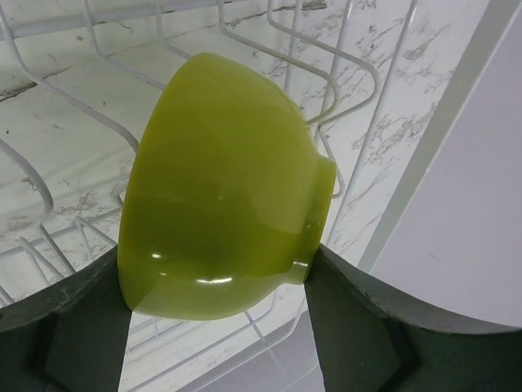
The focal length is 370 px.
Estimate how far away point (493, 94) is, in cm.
35.5
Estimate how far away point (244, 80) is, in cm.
12.0
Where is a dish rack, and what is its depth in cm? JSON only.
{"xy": [29, 168], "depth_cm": 19.6}
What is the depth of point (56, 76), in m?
0.173
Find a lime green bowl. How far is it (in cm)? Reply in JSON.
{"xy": [208, 178], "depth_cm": 10.7}
